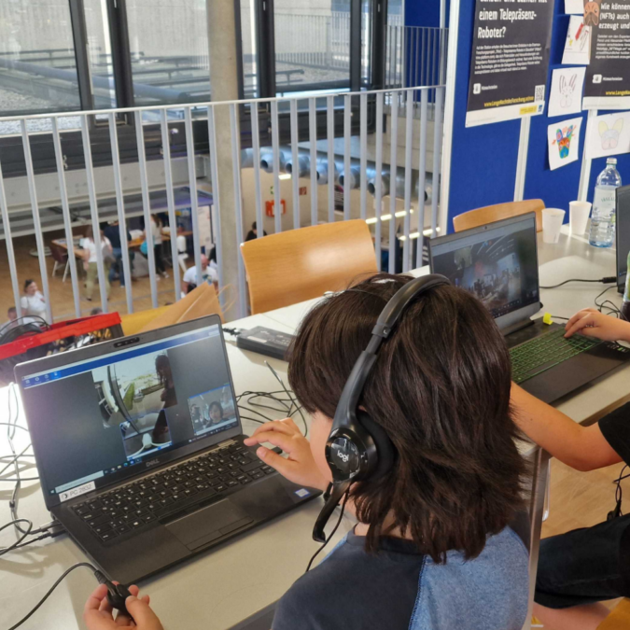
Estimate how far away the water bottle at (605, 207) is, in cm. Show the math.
Edge pixels: (612, 157), (599, 247)
True span ≈ 35.6 cm
Apparent span = √((612 - 599)² + (247 - 157)²) = 91 px
Focal length ≈ 730 px
Depth = focal length × true span / apparent span = 730 × 35.6 / 91 = 285.6 cm
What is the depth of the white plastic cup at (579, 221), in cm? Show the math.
Edge pixels: (581, 200), (575, 236)
True span ≈ 14.9 cm
Apparent span = √((581 - 575)² + (236 - 200)²) = 36 px
Depth = focal length × true span / apparent span = 730 × 14.9 / 36 = 302.1 cm
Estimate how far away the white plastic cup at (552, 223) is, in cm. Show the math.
Edge pixels: (553, 208), (553, 243)
True span ≈ 14.2 cm
Apparent span = 243 - 208 = 35 px
Depth = focal length × true span / apparent span = 730 × 14.2 / 35 = 296.2 cm
